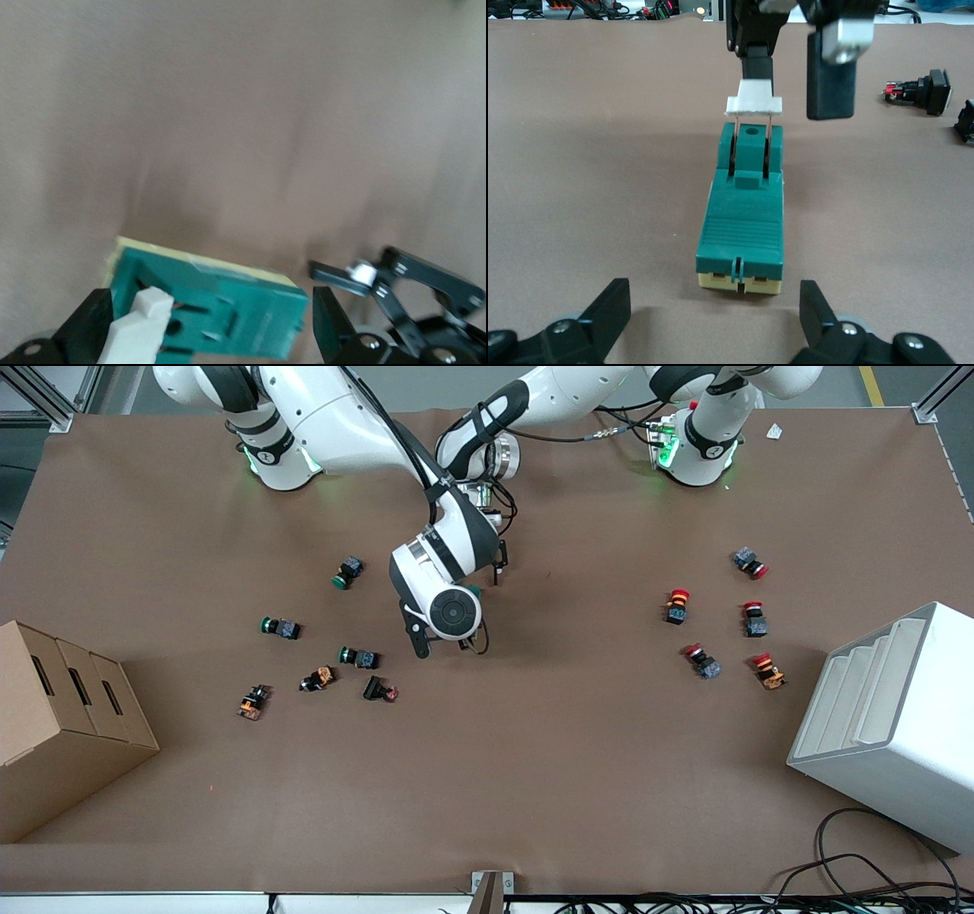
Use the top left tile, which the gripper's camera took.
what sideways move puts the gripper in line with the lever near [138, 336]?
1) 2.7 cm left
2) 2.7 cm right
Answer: 1) 2.7 cm left
